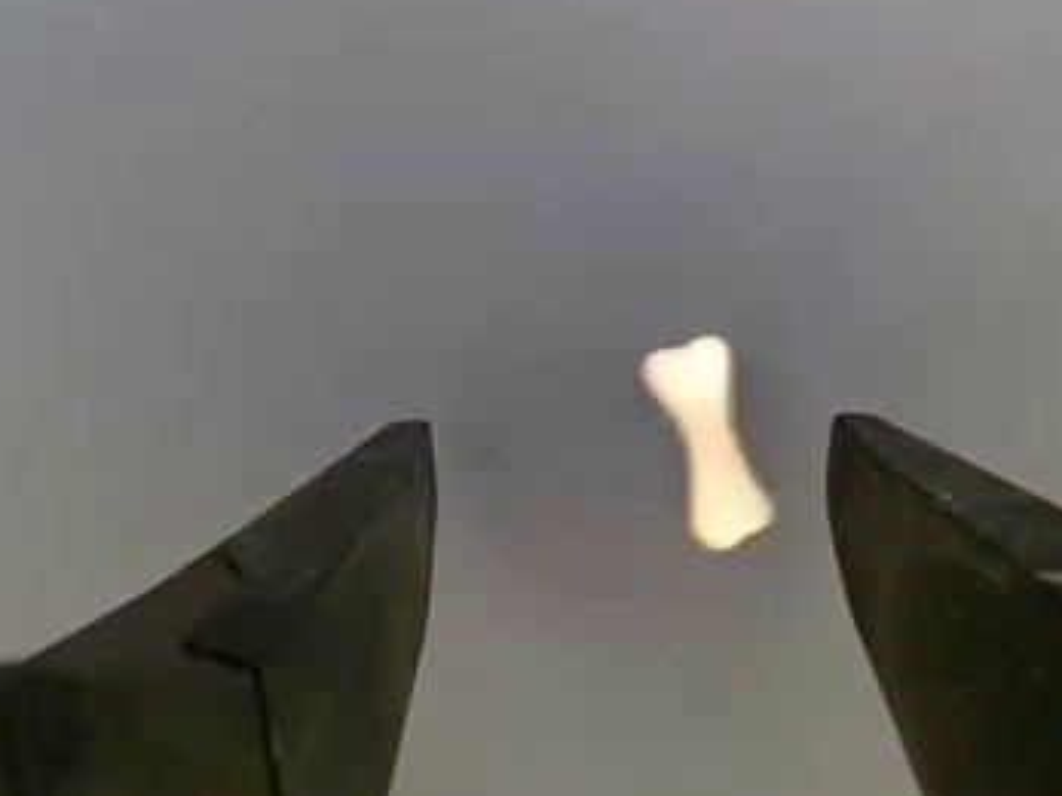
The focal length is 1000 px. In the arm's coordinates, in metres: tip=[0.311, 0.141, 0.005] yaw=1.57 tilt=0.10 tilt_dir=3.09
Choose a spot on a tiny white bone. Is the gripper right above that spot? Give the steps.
Tiny white bone: at (705, 442)
Going straight down, the gripper lands at: (620, 442)
Offset right in the image ≈ 0.011 m
Offset up in the image ≈ 0.000 m
Image right, in the arm's axes = (cos(yaw), sin(yaw)) = (cos(1.57), sin(1.57)) = (0.001, 1.000)
Image up, in the arm's axes = (-sin(yaw), cos(yaw)) = (-1.000, 0.001)
Move = offset right · image right + offset up · image up = 0.011 · (0.001, 1.000) + 0.000 · (-1.000, 0.001) = (0.000, 0.011) m
New position = tip + move = (0.311, 0.141) + (0.000, 0.011) = (0.311, 0.152) m
Length of the move = √(0.000² + 0.011²) = 0.011 m
Lined up (within 0.02 m)? 0.011 < 0.02, so yes
